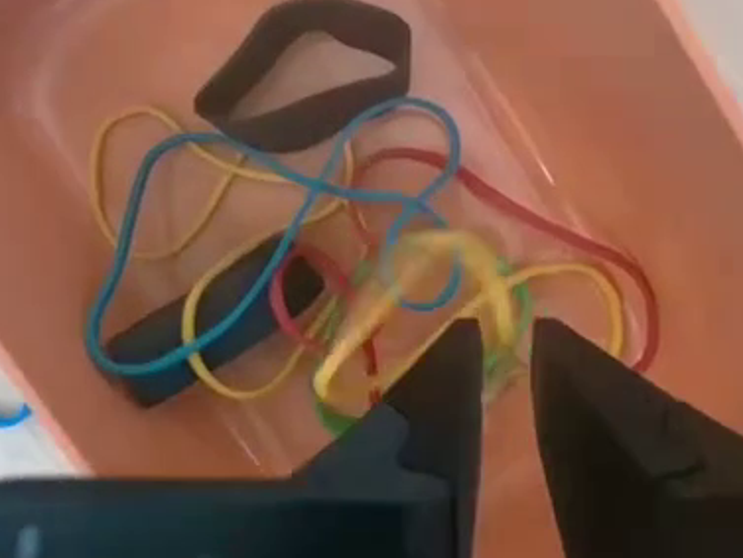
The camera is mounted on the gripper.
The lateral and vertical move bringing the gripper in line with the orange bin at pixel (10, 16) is 116 mm left and 54 mm up.
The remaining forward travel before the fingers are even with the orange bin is 74 mm.
